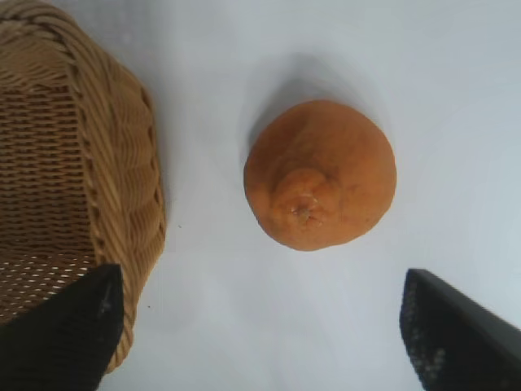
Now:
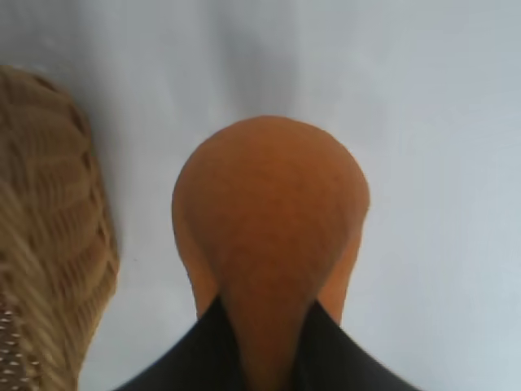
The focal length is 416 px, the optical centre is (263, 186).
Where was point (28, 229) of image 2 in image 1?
[115, 175]
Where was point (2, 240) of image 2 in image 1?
[98, 180]
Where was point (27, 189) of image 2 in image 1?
[116, 144]
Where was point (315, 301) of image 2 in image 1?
on the gripper
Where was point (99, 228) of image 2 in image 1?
[156, 192]
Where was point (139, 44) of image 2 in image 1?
[201, 41]
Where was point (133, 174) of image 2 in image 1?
[186, 151]
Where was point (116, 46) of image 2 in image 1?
[182, 42]
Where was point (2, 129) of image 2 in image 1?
[104, 94]
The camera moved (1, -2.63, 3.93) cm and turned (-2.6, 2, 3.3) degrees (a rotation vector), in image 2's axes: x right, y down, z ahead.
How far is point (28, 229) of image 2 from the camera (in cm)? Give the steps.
Same point in image 1: (115, 175)
Lens distortion: small
Without the rotation = (115, 175) rotated by (2.6, -2, -3.3) degrees = (97, 165)
Parallax in x = 97 - 28 = 69 px
Pixels from centre = 97 - 263 = -166 px
Depth = (focal length * move right - pixels from centre * move ahead) / parallax = (416 * 1 - (-166) * 3.93) / 69 = (416 - (-652.38)) / 69 = 1068.38 / 69 = 15.5 cm
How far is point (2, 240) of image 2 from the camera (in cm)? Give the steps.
Same point in image 1: (98, 180)
Lens distortion: small
Without the rotation = (98, 180) rotated by (2.6, -2, -3.3) degrees = (80, 171)
Parallax in x = 80 - 2 = 78 px
Pixels from centre = 80 - 263 = -183 px
Depth = (focal length * move right - pixels from centre * move ahead) / parallax = (416 * 1 - (-183) * 3.93) / 78 = (416 - (-719.19)) / 78 = 1135.19 / 78 = 14.6 cm
